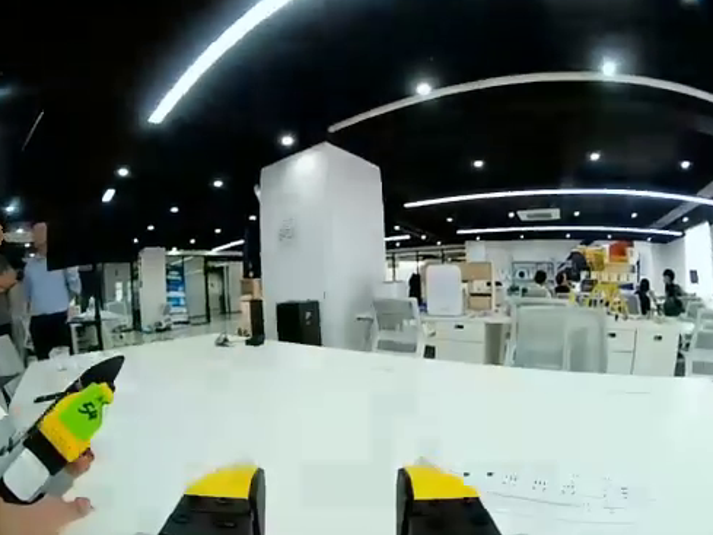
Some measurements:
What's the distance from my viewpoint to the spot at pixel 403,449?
1.4 ft

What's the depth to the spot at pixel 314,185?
10.2 ft

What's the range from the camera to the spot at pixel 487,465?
1.1 ft

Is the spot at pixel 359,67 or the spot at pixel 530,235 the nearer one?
the spot at pixel 359,67

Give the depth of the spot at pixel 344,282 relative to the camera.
10.2 ft

